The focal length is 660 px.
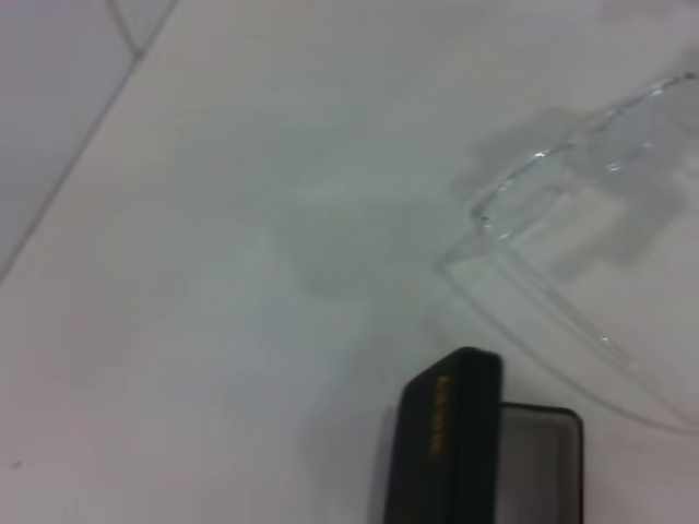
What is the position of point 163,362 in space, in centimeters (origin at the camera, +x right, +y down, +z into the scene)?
(-9.5, 5.2, 35.4)

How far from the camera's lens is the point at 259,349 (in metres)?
0.350

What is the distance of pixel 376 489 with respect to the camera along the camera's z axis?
305 mm

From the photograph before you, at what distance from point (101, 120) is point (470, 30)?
25.7 centimetres

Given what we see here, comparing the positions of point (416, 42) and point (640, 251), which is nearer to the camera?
point (640, 251)

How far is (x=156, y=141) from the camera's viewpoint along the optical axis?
43.9 centimetres

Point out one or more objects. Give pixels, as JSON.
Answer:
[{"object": "glasses", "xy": [567, 218]}, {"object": "lid", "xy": [443, 437]}]

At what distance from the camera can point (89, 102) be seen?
438 millimetres

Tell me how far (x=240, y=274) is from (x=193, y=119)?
0.130m

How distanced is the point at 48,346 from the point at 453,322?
8.67 inches

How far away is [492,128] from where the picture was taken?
406mm

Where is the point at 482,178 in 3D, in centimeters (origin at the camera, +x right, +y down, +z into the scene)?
(8.1, -5.1, 38.8)

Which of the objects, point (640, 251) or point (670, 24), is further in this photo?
point (670, 24)

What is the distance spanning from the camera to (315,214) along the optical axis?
391 millimetres

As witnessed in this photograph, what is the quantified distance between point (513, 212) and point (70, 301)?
0.256m

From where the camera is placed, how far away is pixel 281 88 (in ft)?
1.473

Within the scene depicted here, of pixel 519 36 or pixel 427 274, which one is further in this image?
pixel 519 36

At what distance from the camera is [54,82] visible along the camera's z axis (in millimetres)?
407
